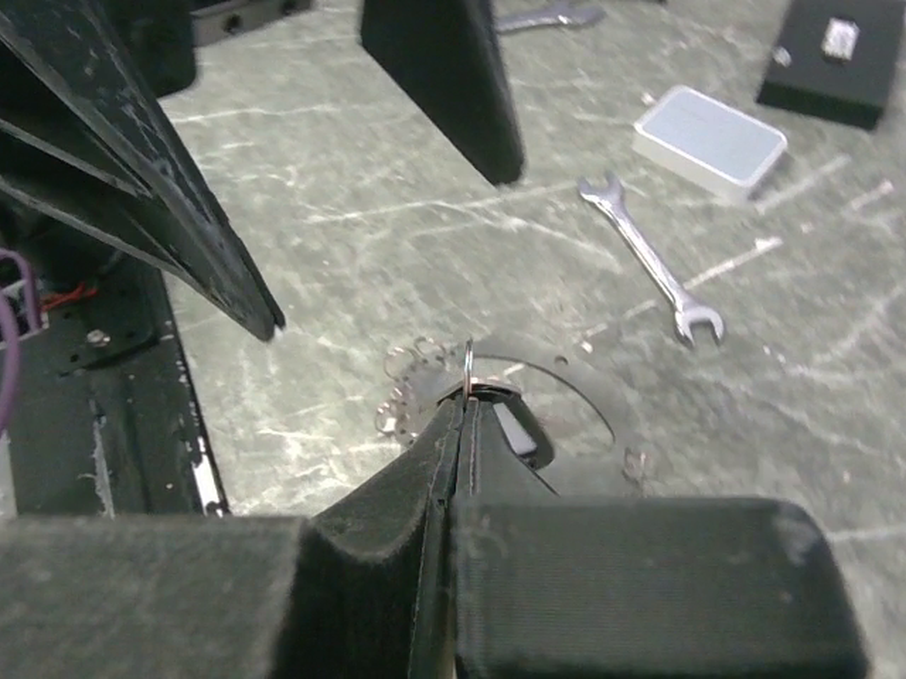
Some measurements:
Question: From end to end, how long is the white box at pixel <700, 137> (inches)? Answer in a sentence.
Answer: The longest visible dimension of the white box at pixel <700, 137> is 4.2 in.

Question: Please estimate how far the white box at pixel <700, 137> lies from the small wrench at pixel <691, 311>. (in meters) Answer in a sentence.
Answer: A string stretched from the white box at pixel <700, 137> to the small wrench at pixel <691, 311> would measure 0.156 m.

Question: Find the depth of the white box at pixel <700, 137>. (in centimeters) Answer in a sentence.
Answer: The white box at pixel <700, 137> lies at roughly 48.9 cm from the camera.

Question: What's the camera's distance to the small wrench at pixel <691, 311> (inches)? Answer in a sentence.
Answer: Seen from the camera, the small wrench at pixel <691, 311> lies at a depth of 16.9 in.

